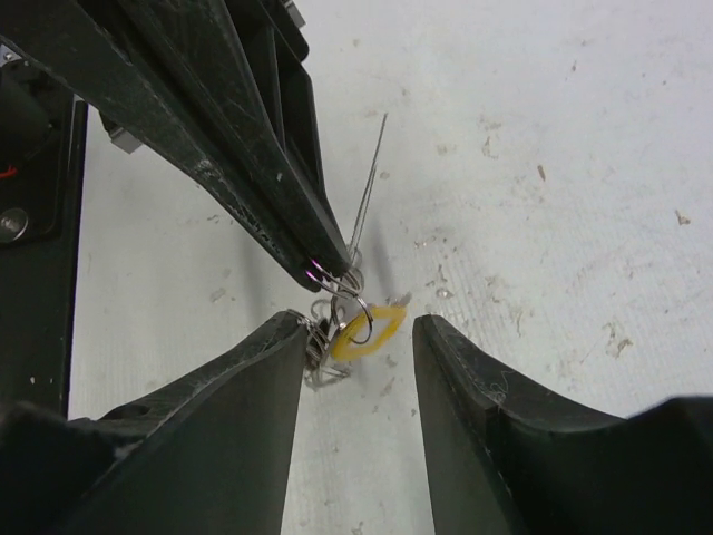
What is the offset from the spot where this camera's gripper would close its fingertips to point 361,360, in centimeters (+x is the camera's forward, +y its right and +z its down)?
(15.3, 0.3, 4.0)

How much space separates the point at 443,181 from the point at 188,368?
0.215 meters

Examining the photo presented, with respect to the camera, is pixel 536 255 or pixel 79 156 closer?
pixel 536 255

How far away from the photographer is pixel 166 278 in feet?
1.142

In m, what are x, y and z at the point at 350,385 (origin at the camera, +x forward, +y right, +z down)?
(0.298, -0.003, 0.072)

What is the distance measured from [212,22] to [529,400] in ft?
0.342

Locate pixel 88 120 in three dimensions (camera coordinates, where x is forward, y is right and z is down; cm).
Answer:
(42.4, -23.4, -12.8)

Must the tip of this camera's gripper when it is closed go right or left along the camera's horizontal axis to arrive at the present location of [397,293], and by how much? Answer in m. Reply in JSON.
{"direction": "right", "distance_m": 0.027}

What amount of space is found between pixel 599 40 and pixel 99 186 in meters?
0.412

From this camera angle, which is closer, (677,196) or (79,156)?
(677,196)

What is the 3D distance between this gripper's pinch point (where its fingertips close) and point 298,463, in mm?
170

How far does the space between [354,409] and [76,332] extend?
0.207 meters

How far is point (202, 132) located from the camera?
12.1 cm

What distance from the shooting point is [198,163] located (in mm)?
121

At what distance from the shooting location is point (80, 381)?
327 millimetres

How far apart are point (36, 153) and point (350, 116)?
261 mm

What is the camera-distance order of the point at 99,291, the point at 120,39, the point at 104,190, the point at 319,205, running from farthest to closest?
the point at 104,190 > the point at 99,291 > the point at 319,205 > the point at 120,39

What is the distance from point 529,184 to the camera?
1.084 ft

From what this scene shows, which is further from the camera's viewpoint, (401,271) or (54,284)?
(54,284)

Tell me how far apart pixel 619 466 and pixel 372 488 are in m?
0.261

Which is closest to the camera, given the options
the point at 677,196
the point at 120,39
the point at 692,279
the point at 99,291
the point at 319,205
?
the point at 120,39

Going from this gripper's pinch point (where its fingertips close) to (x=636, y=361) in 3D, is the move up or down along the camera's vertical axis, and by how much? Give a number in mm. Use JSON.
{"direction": "down", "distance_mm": 37}

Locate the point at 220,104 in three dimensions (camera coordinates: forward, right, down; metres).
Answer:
(0.116, -0.033, -0.039)

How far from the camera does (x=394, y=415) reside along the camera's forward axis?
286 millimetres

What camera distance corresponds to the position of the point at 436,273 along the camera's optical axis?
12.45 inches

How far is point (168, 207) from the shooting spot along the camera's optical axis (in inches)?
14.64

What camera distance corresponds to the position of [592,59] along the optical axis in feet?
1.191
